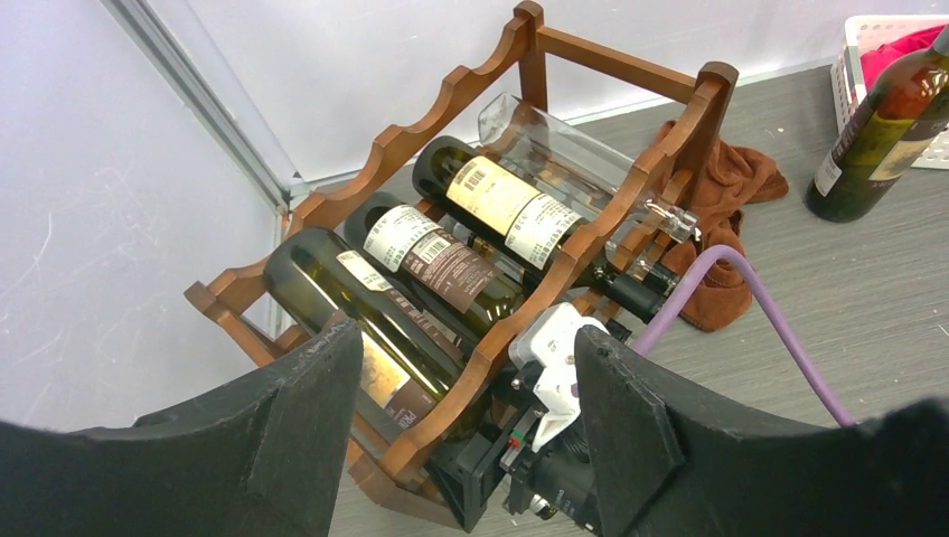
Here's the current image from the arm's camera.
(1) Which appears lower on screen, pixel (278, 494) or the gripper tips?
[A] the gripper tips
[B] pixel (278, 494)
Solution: B
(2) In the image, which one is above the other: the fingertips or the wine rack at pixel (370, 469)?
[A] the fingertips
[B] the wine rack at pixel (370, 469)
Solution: A
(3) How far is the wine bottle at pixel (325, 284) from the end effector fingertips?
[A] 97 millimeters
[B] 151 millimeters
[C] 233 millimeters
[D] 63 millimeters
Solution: C
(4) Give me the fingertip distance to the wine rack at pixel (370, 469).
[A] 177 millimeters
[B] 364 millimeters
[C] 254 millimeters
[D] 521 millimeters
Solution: A
